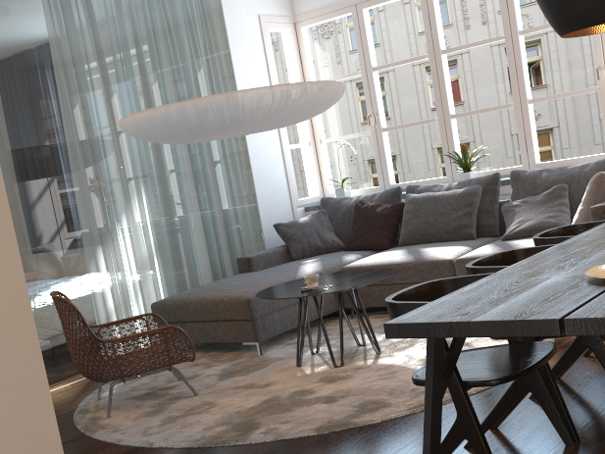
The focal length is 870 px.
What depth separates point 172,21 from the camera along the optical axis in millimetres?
6921

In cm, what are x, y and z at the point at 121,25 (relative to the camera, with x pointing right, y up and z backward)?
(-133, 147, -651)

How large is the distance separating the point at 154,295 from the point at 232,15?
2.56 m

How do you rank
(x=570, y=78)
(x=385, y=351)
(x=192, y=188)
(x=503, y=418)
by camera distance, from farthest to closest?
(x=570, y=78) → (x=192, y=188) → (x=385, y=351) → (x=503, y=418)

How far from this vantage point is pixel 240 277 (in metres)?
6.53

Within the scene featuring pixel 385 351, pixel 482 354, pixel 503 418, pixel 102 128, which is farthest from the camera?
pixel 102 128

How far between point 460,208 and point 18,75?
3222 mm

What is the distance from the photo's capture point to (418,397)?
4060mm

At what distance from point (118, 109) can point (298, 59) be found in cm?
226

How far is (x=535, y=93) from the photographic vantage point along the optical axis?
203 ft

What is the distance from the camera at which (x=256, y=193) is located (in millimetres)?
7496

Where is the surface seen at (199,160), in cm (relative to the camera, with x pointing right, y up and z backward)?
(-82, 53, -700)

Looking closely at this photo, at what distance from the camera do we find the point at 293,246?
7.08m

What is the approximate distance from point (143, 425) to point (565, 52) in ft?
199

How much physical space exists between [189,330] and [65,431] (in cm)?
154

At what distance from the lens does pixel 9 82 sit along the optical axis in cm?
573

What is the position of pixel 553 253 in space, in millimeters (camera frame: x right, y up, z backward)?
(969, -103, -3334)

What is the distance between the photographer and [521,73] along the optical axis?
687cm

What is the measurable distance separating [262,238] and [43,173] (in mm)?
2200

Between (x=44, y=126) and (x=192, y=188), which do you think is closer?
(x=44, y=126)

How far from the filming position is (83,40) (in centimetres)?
623

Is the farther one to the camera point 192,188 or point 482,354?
point 192,188

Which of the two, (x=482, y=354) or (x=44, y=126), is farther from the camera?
(x=44, y=126)
